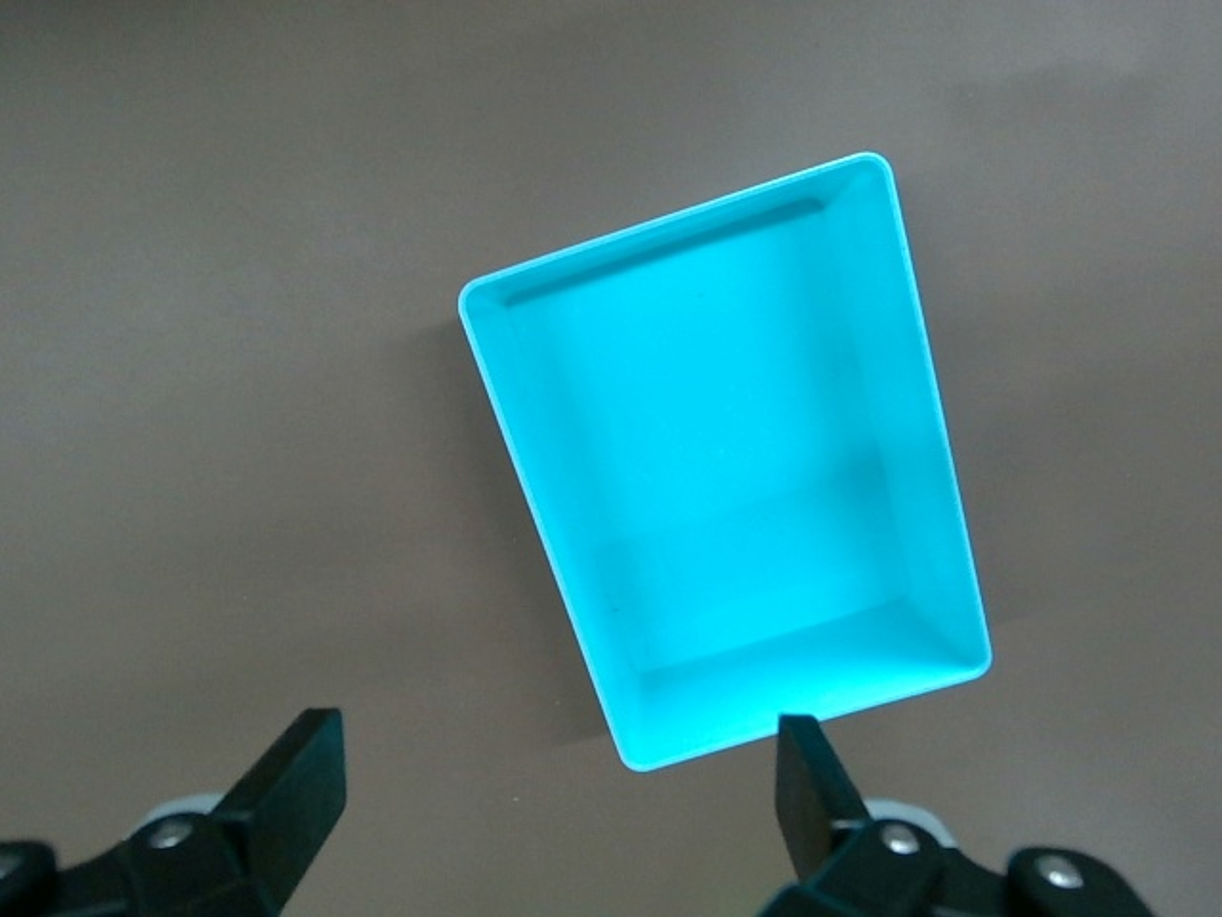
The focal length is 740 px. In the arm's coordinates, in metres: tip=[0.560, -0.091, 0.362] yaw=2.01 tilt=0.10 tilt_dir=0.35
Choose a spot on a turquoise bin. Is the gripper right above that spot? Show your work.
Turquoise bin: pixel (669, 226)
Going straight down, the gripper lands at: (599, 435)
Offset right in the picture ≈ 0.043 m
Offset up in the picture ≈ 0.131 m
Picture right, in the arm's axes = (cos(yaw), sin(yaw)) = (cos(2.01), sin(2.01)) = (-0.425, 0.905)
Picture up, in the arm's axes = (-sin(yaw), cos(yaw)) = (-0.905, -0.425)
Move = offset right * picture right + offset up * picture up = 0.043 * (-0.425, 0.905) + 0.131 * (-0.905, -0.425) = (-0.137, -0.017) m
Target = tip + move = (0.560, -0.091) + (-0.137, -0.017) = (0.423, -0.108) m
Distance to move = sqrt((-0.137)^2 + (-0.017)^2) = 0.138 m
Lined up (within 0.02 m)? 0.138 >= 0.02, so no
